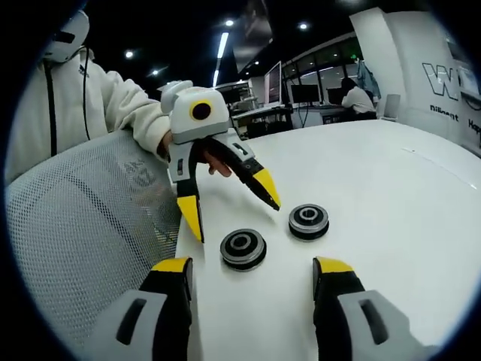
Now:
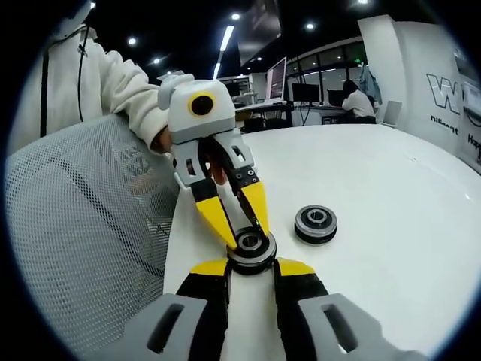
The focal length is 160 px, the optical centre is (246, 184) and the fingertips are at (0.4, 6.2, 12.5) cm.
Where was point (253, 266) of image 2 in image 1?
[243, 263]
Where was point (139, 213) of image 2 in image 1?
[148, 224]
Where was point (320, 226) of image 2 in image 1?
[312, 223]
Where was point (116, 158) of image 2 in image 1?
[123, 171]
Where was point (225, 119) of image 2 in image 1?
[222, 123]
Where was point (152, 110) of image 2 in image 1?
[157, 119]
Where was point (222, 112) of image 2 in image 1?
[219, 117]
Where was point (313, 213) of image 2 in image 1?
[304, 212]
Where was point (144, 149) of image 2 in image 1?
[149, 160]
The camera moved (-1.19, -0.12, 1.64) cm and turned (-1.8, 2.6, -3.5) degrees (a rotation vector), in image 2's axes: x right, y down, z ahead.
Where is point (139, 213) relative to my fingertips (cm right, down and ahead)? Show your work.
In image 1: (148, 224)
Lens distortion: too large to triangulate
Estimated depth ~ 17.0 cm
Right of the camera ~ -13.8 cm
Down from the camera ~ 3.7 cm
Offset = (right, down, depth) - fingertips = (-13.8, 3.7, 17.0) - (0.4, 6.2, 12.5) = (-14.2, -2.5, 4.5) cm
Would the fingertips close on that exact spot? no
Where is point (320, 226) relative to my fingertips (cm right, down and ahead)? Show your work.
In image 1: (312, 223)
Lens distortion: too large to triangulate
Estimated depth ~ 13.1 cm
Right of the camera ~ 6.7 cm
Down from the camera ~ 3.8 cm
Offset = (right, down, depth) - fingertips = (6.7, 3.8, 13.1) - (0.4, 6.2, 12.5) = (6.3, -2.4, 0.6) cm
Would the fingertips close on that exact spot? no
